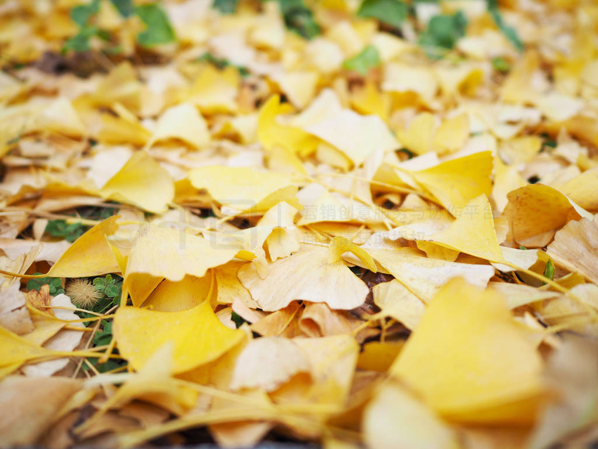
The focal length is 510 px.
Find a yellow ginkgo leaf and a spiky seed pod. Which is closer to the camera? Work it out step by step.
Yellow ginkgo leaf: at (472, 358), depth: about 17.7 cm
Spiky seed pod: at (83, 293), depth: about 24.2 cm
Comparison: 17.7 < 24.2
Closer: yellow ginkgo leaf
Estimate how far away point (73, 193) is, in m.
0.289
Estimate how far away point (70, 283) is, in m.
0.249
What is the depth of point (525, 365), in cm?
17.0
